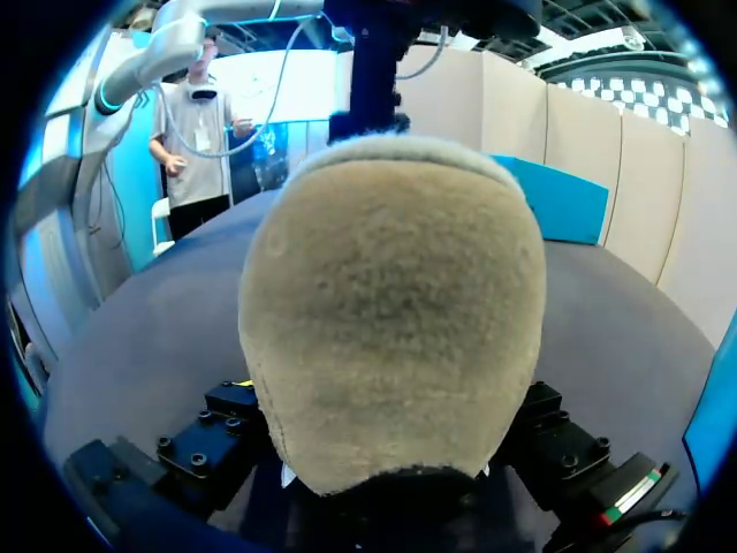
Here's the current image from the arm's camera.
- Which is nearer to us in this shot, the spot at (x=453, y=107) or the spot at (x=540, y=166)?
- The spot at (x=540, y=166).
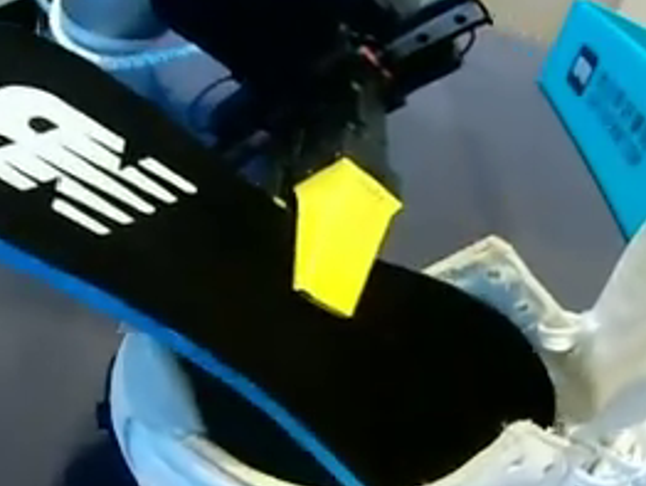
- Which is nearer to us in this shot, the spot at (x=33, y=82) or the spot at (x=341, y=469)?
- The spot at (x=33, y=82).
